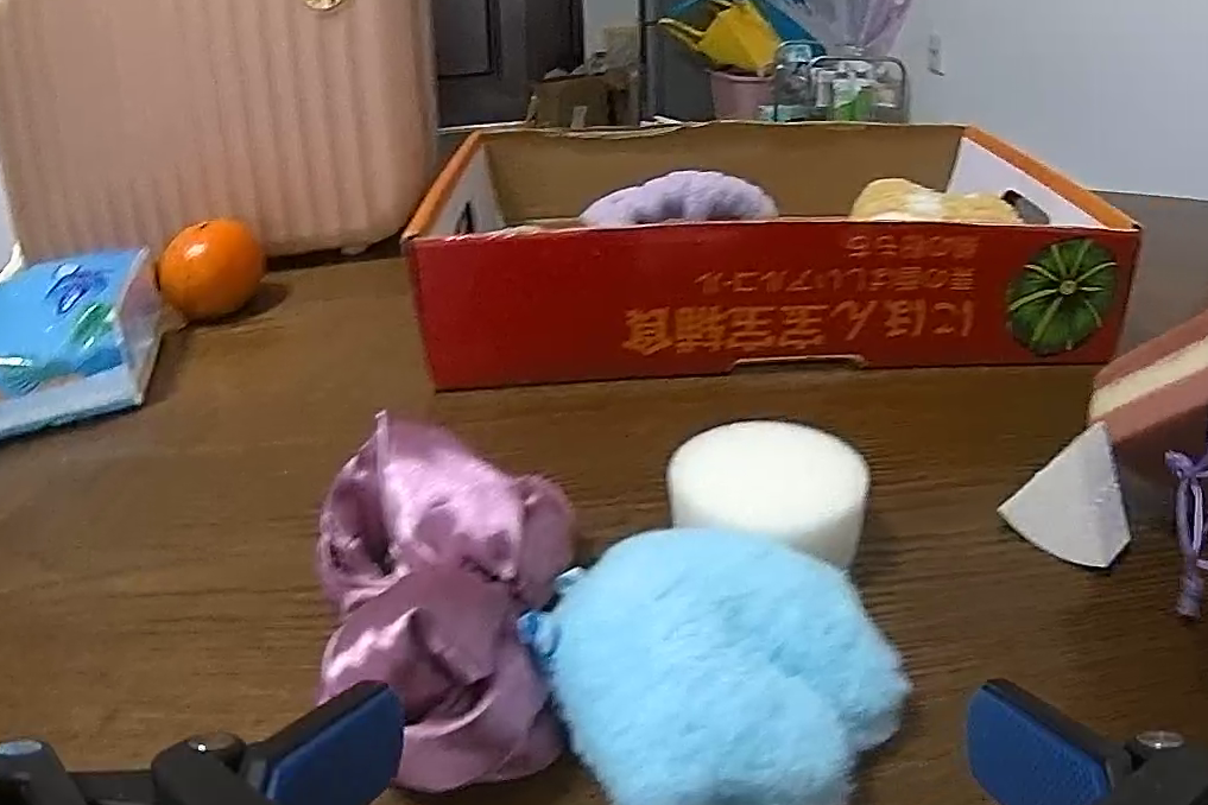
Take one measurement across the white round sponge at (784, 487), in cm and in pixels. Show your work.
Real span ≈ 6.2 cm
Opposite edges: (670, 457), (868, 509)
Apparent span = sqrt((868 - 670)^2 + (509 - 457)^2) = 205 px
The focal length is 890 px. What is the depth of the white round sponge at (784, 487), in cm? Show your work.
Depth = focal length * real span / apparent span = 890 * 6.2 / 205 = 26.9 cm
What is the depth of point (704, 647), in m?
0.197
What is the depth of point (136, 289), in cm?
38.8
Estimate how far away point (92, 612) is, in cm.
25.2
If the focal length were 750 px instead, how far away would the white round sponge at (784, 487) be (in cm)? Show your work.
Depth = focal length * real span / apparent span = 750 * 6.2 / 205 = 22.7 cm
